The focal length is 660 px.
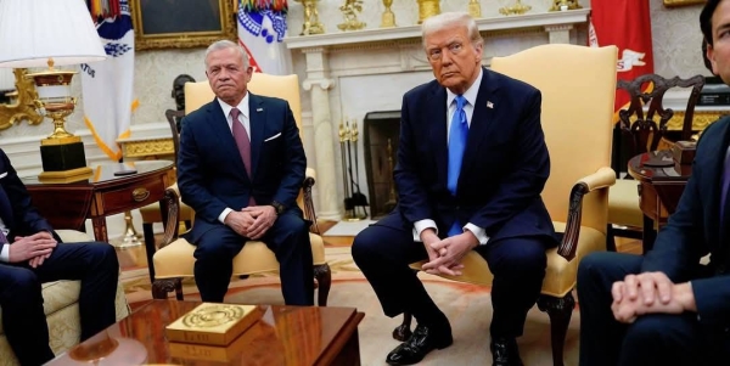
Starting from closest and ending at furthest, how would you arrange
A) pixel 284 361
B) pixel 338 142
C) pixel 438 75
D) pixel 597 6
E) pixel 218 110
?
pixel 284 361 < pixel 438 75 < pixel 218 110 < pixel 597 6 < pixel 338 142

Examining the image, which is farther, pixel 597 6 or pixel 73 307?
pixel 597 6

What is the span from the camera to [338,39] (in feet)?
16.1

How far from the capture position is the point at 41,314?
2.29m

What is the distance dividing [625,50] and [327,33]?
212cm

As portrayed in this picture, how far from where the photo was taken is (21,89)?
4.80m

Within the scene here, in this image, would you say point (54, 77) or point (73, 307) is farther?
point (54, 77)

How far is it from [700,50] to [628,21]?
57 cm

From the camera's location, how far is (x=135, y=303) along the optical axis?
3.53 m

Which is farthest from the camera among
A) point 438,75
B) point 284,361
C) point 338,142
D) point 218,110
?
point 338,142

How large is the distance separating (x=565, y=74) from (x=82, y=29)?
220 cm

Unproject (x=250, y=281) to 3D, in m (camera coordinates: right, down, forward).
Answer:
(-0.66, 0.56, 3.79)

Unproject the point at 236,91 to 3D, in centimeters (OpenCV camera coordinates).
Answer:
(-56, -40, 291)

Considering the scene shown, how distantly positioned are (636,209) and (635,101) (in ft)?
2.58

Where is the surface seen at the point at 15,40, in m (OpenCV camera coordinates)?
(-1.58, -0.64, 3.01)

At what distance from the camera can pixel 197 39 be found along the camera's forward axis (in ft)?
16.9

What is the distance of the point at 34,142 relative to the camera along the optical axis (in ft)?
16.1

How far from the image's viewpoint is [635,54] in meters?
4.25

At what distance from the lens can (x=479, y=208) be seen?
8.13 feet

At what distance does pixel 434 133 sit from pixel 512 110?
0.30 meters

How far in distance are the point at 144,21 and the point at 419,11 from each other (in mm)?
2116

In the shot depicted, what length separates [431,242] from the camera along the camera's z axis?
2363mm

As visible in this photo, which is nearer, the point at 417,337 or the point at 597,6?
the point at 417,337
